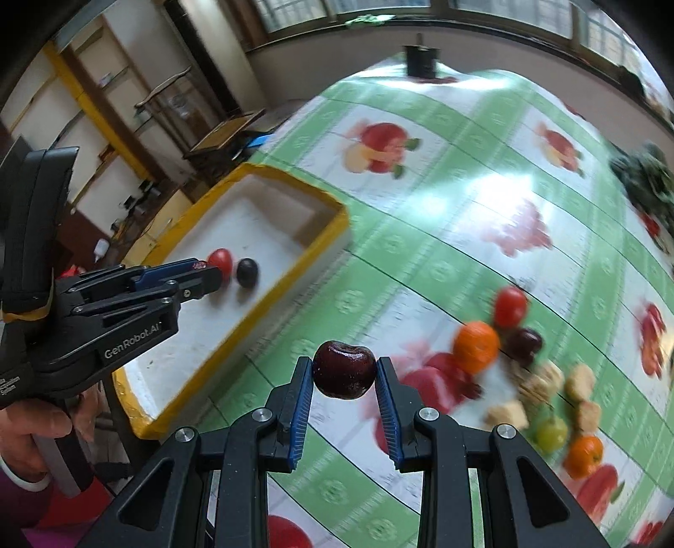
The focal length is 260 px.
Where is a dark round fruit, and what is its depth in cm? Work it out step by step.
Location: (345, 369)
Opposite edges: (338, 398), (349, 344)
Apparent size = √((349 − 338)² + (398 − 344)²) = 55 px
True size ≈ 2.5 cm
Distance from the camera = focal length × true size / apparent size = 260 × 2.5 / 55 = 11.8 cm
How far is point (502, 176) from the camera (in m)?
0.238
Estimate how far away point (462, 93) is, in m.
0.256
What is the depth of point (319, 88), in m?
1.249
